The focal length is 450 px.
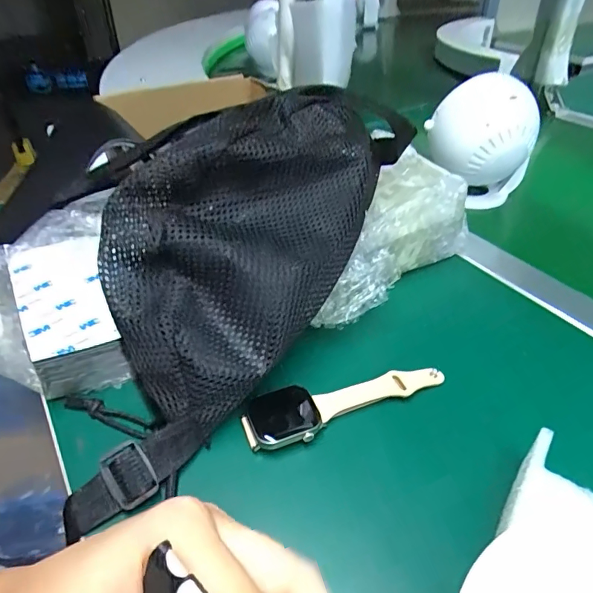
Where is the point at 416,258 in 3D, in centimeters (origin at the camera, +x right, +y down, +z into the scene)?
(10.2, -3.2, 37.8)

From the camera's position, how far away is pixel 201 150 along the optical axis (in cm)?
27.5

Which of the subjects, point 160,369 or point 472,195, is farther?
point 472,195

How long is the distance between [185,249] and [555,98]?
0.792 meters

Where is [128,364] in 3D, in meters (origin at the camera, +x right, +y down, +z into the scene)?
(-0.109, 0.044, 0.298)

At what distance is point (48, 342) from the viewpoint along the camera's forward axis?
27.6 cm

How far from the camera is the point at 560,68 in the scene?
727 mm

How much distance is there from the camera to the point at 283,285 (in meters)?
0.270

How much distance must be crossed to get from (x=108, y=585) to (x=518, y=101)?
49.1cm

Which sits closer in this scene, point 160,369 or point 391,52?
point 160,369

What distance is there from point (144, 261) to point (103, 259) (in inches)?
0.83

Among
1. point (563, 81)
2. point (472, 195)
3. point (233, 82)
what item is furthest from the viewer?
point (563, 81)

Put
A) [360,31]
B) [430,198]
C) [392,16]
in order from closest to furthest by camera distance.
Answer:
[430,198] → [360,31] → [392,16]

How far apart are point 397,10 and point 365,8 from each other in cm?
35.3

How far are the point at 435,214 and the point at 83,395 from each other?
29.1 centimetres

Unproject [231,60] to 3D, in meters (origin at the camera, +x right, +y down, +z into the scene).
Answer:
(-0.171, -0.624, 1.232)

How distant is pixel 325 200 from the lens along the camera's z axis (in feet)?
1.007

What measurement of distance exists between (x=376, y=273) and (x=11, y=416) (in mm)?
1087

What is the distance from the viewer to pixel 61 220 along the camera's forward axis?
35.5 centimetres

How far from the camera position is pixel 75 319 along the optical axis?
291mm

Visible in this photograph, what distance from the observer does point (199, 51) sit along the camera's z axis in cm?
109.7

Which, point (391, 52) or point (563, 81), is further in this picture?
point (391, 52)

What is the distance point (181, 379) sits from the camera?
0.243m
